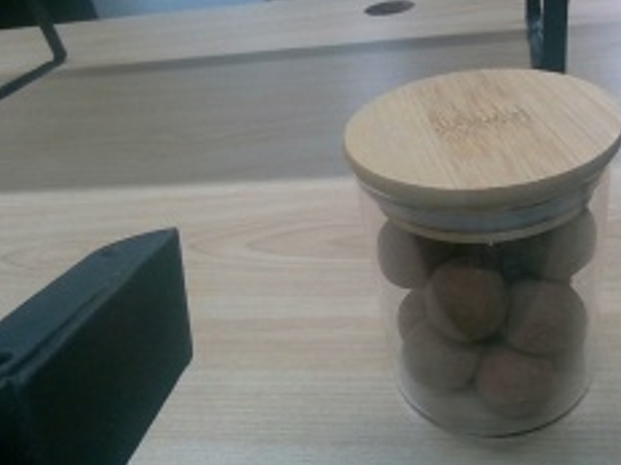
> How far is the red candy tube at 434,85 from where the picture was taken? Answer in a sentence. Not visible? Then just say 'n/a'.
n/a
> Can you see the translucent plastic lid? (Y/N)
N
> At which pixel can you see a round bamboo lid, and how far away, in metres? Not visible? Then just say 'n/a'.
483,142, 0.144 m
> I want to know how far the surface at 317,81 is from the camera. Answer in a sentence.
The surface at 317,81 is at a depth of 0.445 m.
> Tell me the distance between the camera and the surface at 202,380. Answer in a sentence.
The surface at 202,380 lies at roughly 0.209 m from the camera.
